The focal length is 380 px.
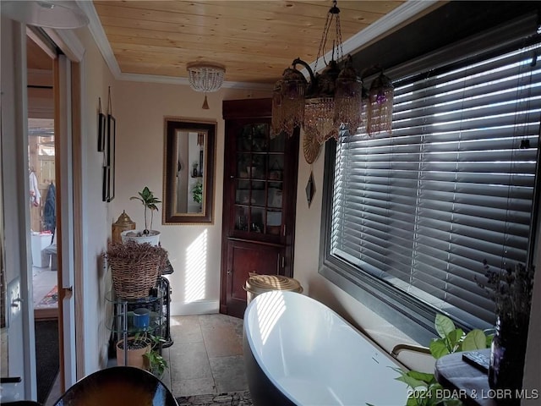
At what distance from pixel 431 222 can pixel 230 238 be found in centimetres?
239

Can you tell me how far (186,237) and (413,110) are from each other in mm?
2627

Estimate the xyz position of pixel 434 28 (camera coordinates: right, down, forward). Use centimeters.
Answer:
(75, -80, 174)

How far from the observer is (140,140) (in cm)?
364

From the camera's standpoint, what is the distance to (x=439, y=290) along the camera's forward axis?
177 centimetres

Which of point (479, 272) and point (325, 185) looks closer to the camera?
point (479, 272)

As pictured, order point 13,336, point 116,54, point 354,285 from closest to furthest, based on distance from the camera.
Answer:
point 13,336 → point 354,285 → point 116,54

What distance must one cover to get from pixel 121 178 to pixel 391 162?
258 cm

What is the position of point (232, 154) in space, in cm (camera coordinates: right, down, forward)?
(-38, -49, 378)

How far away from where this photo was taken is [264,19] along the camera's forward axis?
208cm

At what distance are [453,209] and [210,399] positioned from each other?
1994mm

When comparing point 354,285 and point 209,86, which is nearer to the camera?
point 354,285

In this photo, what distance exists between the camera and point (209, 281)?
4.01 meters

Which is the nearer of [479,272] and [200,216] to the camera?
[479,272]

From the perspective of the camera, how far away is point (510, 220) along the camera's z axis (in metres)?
1.41

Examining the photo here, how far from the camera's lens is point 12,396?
0.96m

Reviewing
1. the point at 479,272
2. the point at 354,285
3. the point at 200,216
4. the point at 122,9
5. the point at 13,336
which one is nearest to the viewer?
the point at 13,336

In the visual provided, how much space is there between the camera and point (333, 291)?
273 cm

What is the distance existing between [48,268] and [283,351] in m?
2.95

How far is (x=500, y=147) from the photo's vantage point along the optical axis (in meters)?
1.45

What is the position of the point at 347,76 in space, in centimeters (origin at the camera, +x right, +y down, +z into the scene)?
(33, -55, 164)

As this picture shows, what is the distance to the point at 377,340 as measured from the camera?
2.18 m

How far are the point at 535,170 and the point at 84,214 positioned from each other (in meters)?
2.05
